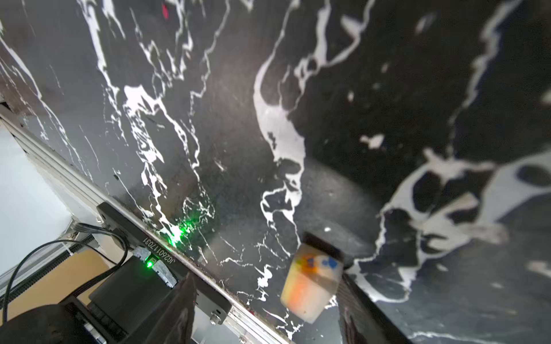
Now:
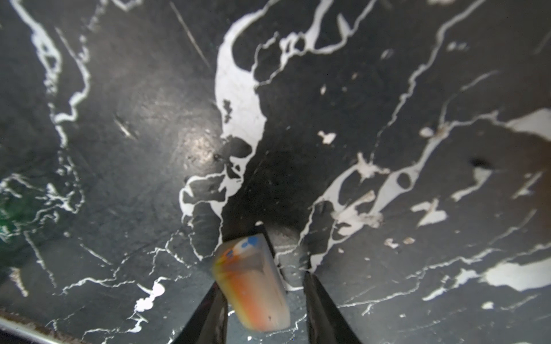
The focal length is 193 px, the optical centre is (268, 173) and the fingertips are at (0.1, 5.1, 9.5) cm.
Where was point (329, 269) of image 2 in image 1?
[430, 287]
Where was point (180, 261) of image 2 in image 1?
[275, 254]
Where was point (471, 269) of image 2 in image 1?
out of view
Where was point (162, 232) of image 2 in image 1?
[258, 232]
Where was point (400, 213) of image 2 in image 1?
[544, 224]
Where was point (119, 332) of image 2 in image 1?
[254, 298]
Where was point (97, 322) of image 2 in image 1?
[241, 287]
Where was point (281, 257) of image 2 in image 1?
[361, 264]
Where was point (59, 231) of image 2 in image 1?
[209, 228]
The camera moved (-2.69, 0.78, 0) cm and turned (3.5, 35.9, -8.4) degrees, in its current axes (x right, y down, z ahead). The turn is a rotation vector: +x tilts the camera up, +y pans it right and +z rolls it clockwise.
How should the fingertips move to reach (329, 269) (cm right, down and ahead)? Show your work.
Match in image 1: (430, 287)
Lens distortion: small
Without the rotation = (430, 287) rotated by (-3.5, -35.9, 8.4) degrees = (270, 286)
Parallax in x = 270 − 329 = -59 px
Pixels from centre = 270 − 268 = 2 px
Depth = (focal length × move right − pixels from centre × move ahead) / parallax = (193 × (-2.69) − 2 × 0) / (-59) = (-519.17 − 0) / (-59) = -519.17 / (-59) = 8.8 cm
Right of the camera ≈ 2.8 cm
Down from the camera ≈ 4.1 cm
From the fingertips = (right, down, depth) − fingertips = (2.8, 4.1, 8.8) − (0.1, 5.1, 9.5) = (2.7, -1.0, -0.7) cm
Between the fingers? maybe
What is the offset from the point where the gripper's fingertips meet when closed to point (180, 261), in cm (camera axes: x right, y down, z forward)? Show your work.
Match in image 1: (275, 254)
Lens distortion: small
Without the rotation = (275, 254) rotated by (-3.5, -35.9, 8.4) degrees = (119, 279)
Parallax in x = 119 − 180 = -61 px
Pixels from centre = 119 − 268 = -149 px
Depth = (focal length × move right − pixels from centre × move ahead) / parallax = (193 × (-2.69) − (-149) × 0) / (-61) = (-519.17 − 0) / (-61) = -519.17 / (-61) = 8.5 cm
Right of the camera ≈ -3.9 cm
Down from the camera ≈ 3.6 cm
From the fingertips = (right, down, depth) − fingertips = (-3.9, 3.6, 8.5) − (0.1, 5.1, 9.5) = (-4.0, -1.5, -1.0) cm
Between the fingers? maybe
